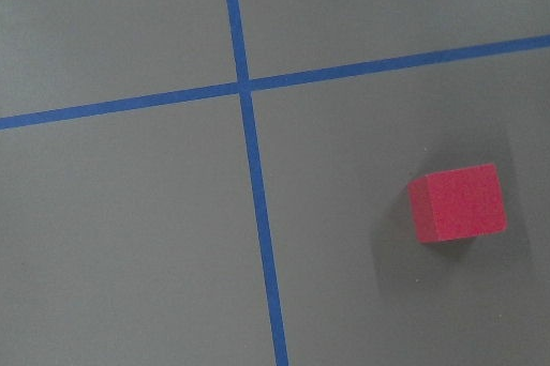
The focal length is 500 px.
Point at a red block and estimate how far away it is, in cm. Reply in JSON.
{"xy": [458, 202], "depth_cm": 35.3}
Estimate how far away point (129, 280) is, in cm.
42.2
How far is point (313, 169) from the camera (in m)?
0.41
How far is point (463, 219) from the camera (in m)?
0.35
